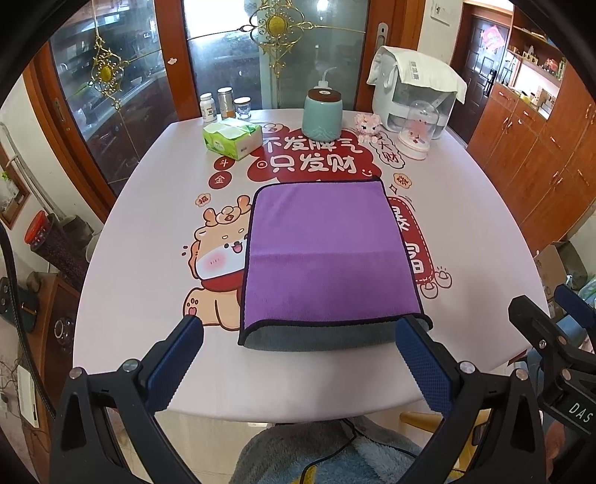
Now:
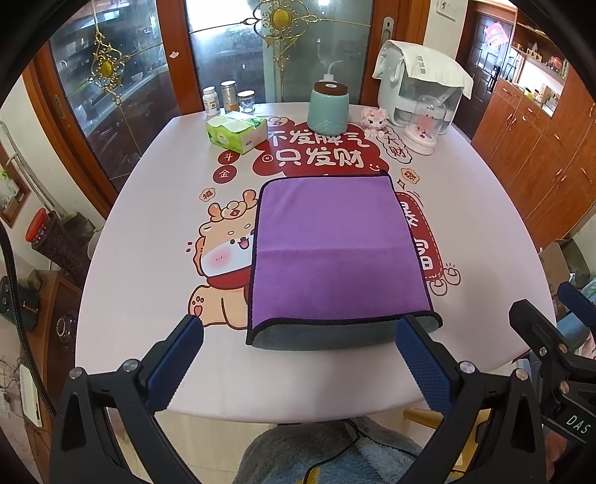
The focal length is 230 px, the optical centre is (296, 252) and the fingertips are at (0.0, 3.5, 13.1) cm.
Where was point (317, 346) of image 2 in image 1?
[310, 346]
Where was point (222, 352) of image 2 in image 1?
[218, 352]
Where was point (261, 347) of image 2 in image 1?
[253, 347]
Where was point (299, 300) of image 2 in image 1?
[291, 302]
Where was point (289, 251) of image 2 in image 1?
[281, 255]
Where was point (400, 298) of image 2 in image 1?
[392, 300]
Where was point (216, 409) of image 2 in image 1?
[214, 409]
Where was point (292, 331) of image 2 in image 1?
[284, 333]
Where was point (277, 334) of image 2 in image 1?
[269, 335]
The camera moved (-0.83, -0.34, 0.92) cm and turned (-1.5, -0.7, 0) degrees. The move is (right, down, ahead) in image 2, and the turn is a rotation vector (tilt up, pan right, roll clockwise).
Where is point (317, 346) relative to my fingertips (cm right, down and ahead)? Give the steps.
In image 1: (310, 346)
Lens distortion: small
With the camera's turn undone = (310, 346) rotated by (1.5, 0.7, 0) degrees = (313, 339)
Parallax in y = 339 - 346 = -7 px, too small to triangulate
Depth by eye ≈ 29.2 cm
Right of the camera ≈ 2.9 cm
Down from the camera ≈ 12.7 cm
From the fingertips = (right, down, depth) - fingertips = (2.9, 12.7, 29.2) - (0.0, 3.5, 13.1) = (2.9, 9.2, 16.1) cm
Would closing now pinch that exact spot? no
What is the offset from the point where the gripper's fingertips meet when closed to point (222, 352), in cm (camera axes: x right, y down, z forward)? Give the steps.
In image 1: (218, 352)
Lens distortion: too large to triangulate
Depth by eye ≈ 29.7 cm
Right of the camera ≈ -10.7 cm
Down from the camera ≈ 14.4 cm
From the fingertips = (right, down, depth) - fingertips = (-10.7, 14.4, 29.7) - (0.0, 3.5, 13.1) = (-10.7, 10.9, 16.6) cm
Would closing now pinch that exact spot? no
